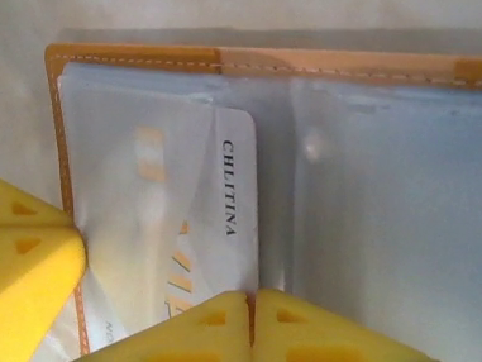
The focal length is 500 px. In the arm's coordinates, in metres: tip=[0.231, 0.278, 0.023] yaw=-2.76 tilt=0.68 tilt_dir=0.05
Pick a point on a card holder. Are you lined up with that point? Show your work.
Card holder: at (463, 212)
Spot straight below the gripper: (287, 286)
Offset right in the picture ≈ 0.033 m
Offset up in the picture ≈ 0.026 m
Picture right, in the arm's axes = (cos(yaw), sin(yaw)) = (cos(-2.76), sin(-2.76)) = (-0.928, -0.372)
Picture up, in the arm's axes = (-sin(yaw), cos(yaw)) = (0.372, -0.928)
Move = offset right * picture right + offset up * picture up = 0.033 * (-0.928, -0.372) + 0.026 * (0.372, -0.928) = (-0.021, -0.036) m
New position = tip + move = (0.231, 0.278) + (-0.021, -0.036) = (0.210, 0.242) m
Distance to move = sqrt((-0.021)^2 + (-0.036)^2) = 0.042 m
Lined up (within 0.02 m)? 0.042 >= 0.02, so no
